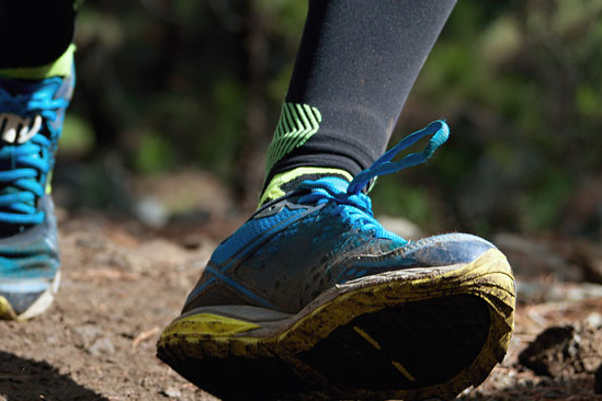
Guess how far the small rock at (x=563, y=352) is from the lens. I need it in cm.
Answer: roughly 119.6 cm
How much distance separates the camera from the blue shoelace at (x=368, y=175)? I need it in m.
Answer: roughly 1.013 m
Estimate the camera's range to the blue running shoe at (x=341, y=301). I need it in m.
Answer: roughly 0.936 m
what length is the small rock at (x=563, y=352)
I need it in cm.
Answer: roughly 6.3 cm
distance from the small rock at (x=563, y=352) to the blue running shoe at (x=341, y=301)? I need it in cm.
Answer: roughly 31.9 cm
